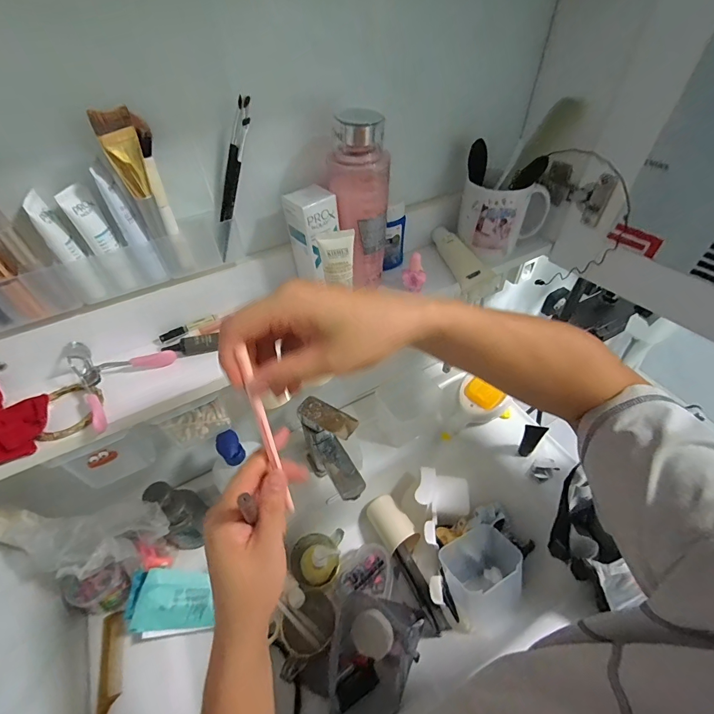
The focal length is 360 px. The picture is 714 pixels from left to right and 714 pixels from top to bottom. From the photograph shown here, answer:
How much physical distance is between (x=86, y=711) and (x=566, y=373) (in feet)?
2.29

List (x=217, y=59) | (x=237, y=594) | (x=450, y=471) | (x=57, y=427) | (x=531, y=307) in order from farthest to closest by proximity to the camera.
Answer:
(x=531, y=307)
(x=450, y=471)
(x=217, y=59)
(x=57, y=427)
(x=237, y=594)

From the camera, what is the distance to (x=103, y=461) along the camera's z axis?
35.8 cm

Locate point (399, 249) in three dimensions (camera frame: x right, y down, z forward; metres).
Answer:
(0.055, -0.141, 0.471)

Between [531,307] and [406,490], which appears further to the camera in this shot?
[531,307]

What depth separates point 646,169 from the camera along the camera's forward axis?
409mm

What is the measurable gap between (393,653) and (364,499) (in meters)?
0.25

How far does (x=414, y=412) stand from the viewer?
2.445 feet

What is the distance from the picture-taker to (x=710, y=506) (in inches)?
7.96

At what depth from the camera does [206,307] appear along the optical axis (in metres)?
0.42

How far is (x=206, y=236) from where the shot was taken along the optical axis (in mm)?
379

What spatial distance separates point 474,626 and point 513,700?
391mm

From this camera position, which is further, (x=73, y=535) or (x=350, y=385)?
(x=350, y=385)

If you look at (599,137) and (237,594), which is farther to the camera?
(599,137)

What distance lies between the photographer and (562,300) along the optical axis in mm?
846

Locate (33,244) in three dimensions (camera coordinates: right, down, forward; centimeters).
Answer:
(-26.6, -9.2, 29.6)

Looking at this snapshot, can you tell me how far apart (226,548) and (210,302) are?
0.28m

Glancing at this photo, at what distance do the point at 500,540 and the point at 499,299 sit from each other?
54.3 centimetres

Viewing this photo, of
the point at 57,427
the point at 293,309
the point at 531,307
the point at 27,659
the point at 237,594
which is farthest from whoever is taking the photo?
the point at 531,307

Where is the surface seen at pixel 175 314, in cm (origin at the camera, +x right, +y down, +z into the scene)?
(-20.8, -4.9, 41.4)

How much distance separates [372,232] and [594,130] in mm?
297

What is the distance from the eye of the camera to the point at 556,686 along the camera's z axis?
23.2cm

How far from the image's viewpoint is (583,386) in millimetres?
276
